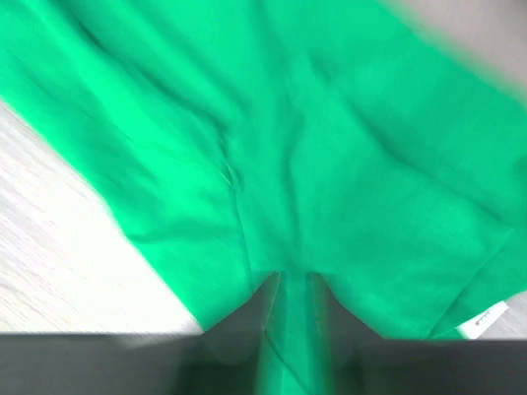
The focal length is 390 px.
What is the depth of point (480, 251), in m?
0.233
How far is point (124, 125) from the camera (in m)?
0.246
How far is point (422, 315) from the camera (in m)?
0.240
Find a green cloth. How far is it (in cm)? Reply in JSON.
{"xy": [297, 138], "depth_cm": 23.9}
